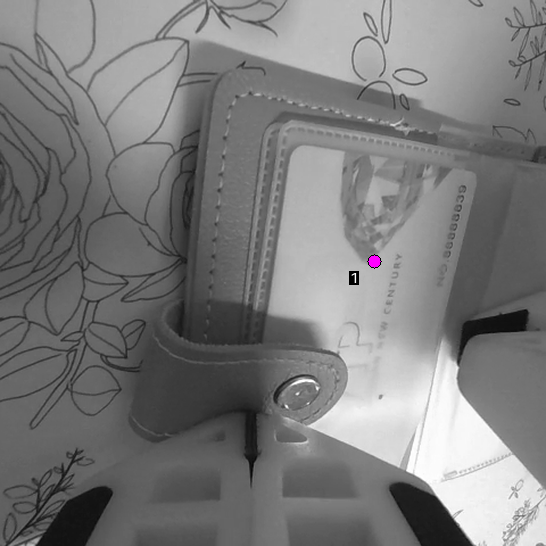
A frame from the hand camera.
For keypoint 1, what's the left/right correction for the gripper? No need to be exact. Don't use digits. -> Right: twenty-seven millimetres
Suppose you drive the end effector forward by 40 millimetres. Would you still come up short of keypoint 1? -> No
